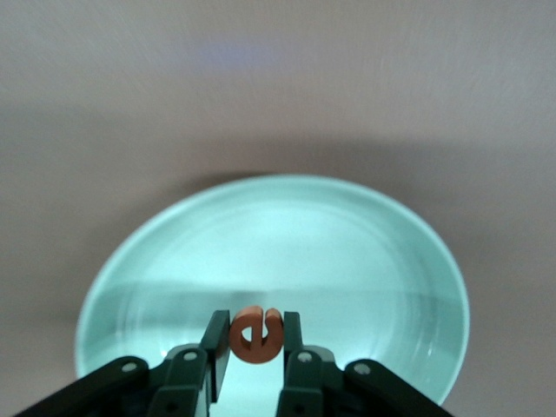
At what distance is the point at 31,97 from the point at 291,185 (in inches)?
4.76

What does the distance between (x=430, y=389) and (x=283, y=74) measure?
0.20 metres

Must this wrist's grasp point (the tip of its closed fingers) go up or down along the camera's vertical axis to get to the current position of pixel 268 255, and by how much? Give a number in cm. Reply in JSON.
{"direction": "up", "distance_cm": 3.6}

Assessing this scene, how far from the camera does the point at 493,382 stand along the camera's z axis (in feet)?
0.75

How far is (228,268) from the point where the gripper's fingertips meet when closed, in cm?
3.5

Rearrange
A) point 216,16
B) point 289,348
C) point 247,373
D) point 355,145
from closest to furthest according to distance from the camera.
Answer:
point 289,348 < point 216,16 < point 355,145 < point 247,373

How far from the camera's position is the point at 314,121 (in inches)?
6.42

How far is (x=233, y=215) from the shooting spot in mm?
164

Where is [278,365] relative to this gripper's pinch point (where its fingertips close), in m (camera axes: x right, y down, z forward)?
(0.010, 0.033, 0.035)

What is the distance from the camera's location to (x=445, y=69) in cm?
16.2

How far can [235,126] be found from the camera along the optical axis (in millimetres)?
160

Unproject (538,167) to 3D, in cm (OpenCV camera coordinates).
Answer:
(14.2, -2.4, 18.4)

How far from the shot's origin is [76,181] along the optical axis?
15.9cm

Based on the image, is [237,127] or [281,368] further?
[281,368]

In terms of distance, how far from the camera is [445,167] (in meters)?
0.18

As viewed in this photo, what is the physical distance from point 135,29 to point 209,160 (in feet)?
0.21

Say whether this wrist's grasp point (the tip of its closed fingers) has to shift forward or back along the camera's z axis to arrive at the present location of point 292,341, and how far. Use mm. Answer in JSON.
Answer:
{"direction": "back", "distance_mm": 34}

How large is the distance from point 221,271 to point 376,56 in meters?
0.13

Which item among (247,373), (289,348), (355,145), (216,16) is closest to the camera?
(289,348)

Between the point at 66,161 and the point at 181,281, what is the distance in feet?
0.26

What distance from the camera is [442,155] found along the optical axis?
6.91 inches

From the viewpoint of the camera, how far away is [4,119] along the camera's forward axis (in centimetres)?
14.8

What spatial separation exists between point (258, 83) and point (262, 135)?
0.02 meters

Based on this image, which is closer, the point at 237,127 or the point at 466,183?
the point at 237,127

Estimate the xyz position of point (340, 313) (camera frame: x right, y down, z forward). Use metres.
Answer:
(0.034, 0.059, 0.192)

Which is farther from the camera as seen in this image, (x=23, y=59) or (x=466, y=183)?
(x=466, y=183)

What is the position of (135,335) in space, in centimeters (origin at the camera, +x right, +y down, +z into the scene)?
(-7.7, 6.7, 17.6)
